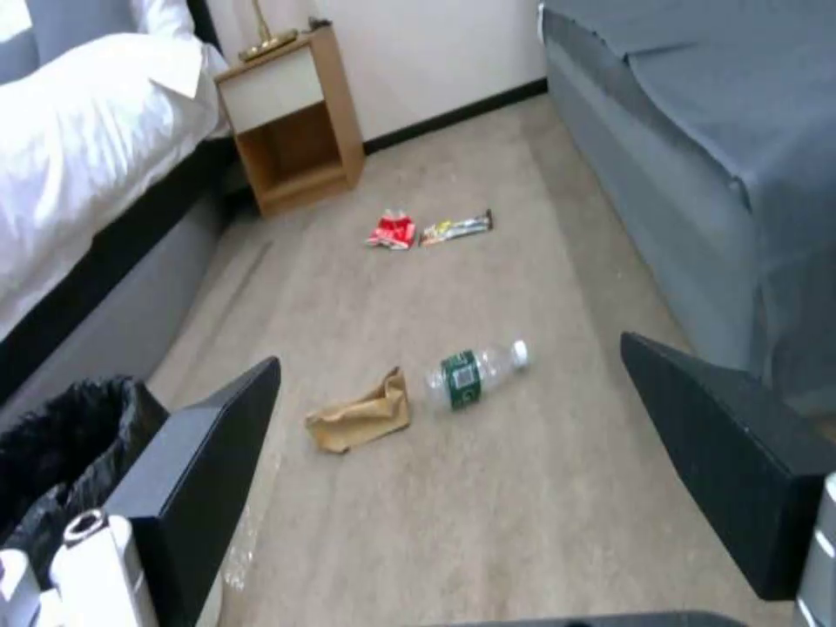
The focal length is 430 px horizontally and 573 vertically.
**Question:** What's your best estimate of how long the bottle at pixel (468,373) is, in cm? Reply in plain English.
**Answer:** About 17.7 cm, I think.

**Question:** What's the range from the camera to the bottle at pixel (468,373), in cm? Reply in plain English.
**Answer:** Roughly 71.1 cm.

**Question:** closer to camera: the red-white snack packet at pixel (393,233) or the brown paper bag at pixel (347,425)? Reply in plain English.
**Answer:** Closer: the brown paper bag

